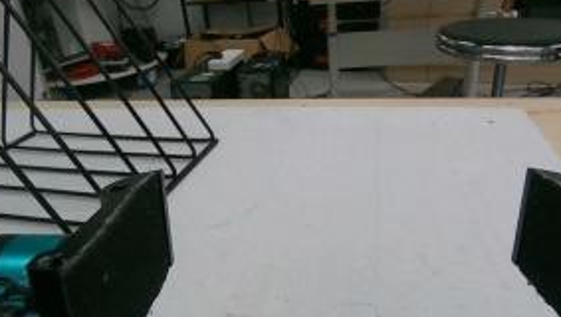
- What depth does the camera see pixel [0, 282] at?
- 0.069 m
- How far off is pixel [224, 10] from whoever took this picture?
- 3.252 m
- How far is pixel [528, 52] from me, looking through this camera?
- 0.884 m
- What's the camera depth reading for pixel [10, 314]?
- 0.066 m
